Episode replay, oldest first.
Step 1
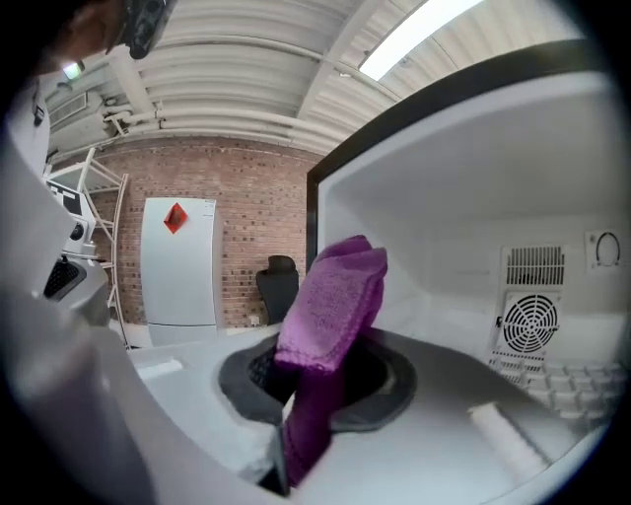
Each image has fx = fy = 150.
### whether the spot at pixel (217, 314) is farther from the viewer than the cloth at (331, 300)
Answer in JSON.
{"value": true}

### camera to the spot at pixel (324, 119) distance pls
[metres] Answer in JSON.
{"value_m": 1.442}

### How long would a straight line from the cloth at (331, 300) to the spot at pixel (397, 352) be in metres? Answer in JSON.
{"value_m": 0.046}

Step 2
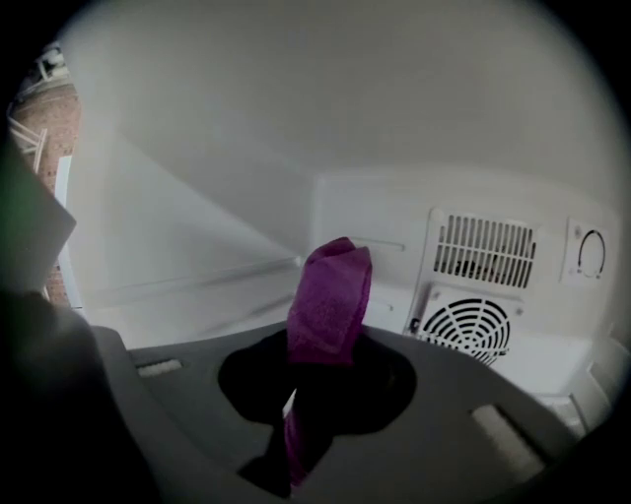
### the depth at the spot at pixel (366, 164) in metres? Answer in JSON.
{"value_m": 0.112}

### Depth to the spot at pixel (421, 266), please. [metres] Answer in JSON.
{"value_m": 0.111}

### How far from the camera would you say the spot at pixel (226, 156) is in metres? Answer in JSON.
{"value_m": 0.084}

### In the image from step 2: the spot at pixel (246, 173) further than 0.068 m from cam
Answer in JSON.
{"value": true}

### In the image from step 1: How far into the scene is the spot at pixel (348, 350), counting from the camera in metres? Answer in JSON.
{"value_m": 0.073}

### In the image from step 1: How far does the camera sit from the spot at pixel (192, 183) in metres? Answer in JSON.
{"value_m": 1.156}

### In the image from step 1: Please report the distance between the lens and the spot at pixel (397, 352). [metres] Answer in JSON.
{"value_m": 0.062}

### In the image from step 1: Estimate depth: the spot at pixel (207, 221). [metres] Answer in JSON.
{"value_m": 0.776}

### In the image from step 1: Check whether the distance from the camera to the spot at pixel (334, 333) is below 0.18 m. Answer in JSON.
{"value": true}

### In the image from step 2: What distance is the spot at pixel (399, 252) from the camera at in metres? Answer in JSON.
{"value_m": 0.121}

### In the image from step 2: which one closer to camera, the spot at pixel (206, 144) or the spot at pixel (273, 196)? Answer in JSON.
{"value": "spot at pixel (206, 144)"}

